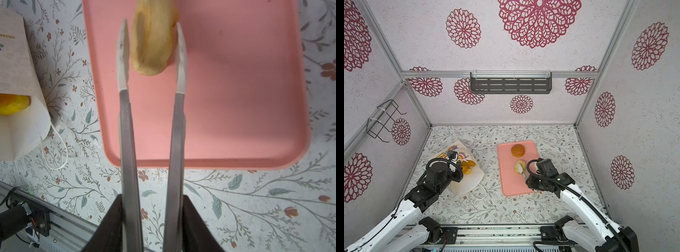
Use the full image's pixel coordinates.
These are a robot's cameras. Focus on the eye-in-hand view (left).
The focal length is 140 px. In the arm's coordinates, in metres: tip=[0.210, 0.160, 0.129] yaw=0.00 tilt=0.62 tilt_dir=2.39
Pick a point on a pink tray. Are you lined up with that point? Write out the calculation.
Pink tray: at (236, 98)
Going straight down, the gripper lands at: (152, 203)
Offset right in the picture ≈ 0.054 m
Offset up in the picture ≈ 0.073 m
Picture right, in the arm's axes = (cos(yaw), sin(yaw)) = (cos(0.00), sin(0.00)) = (1.000, 0.000)
Picture up, in the arm's axes = (-sin(yaw), cos(yaw)) = (0.000, 1.000)
Move = offset right × picture right + offset up × picture up = 0.054 × (1.000, 0.000) + 0.073 × (0.000, 1.000) = (0.054, 0.073) m
Target = tip + move = (0.210, 0.160) + (0.054, 0.073) = (0.264, 0.233) m
Distance to move = √(0.054² + 0.073²) = 0.091 m
Lined up (within 0.02 m)? 0.091 ≥ 0.02, so no
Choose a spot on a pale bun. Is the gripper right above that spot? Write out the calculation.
Pale bun: at (153, 48)
Going straight down, the gripper lands at: (152, 203)
Offset right in the picture ≈ -0.025 m
Offset up in the picture ≈ 0.120 m
Picture right, in the arm's axes = (cos(yaw), sin(yaw)) = (cos(0.00), sin(0.00)) = (1.000, 0.000)
Picture up, in the arm's axes = (-sin(yaw), cos(yaw)) = (0.000, 1.000)
Move = offset right × picture right + offset up × picture up = -0.025 × (1.000, 0.000) + 0.120 × (0.000, 1.000) = (-0.025, 0.120) m
Target = tip + move = (0.210, 0.160) + (-0.025, 0.120) = (0.185, 0.280) m
Distance to move = √((-0.025)² + 0.120²) = 0.123 m
Lined up (within 0.02 m)? 0.123 ≥ 0.02, so no
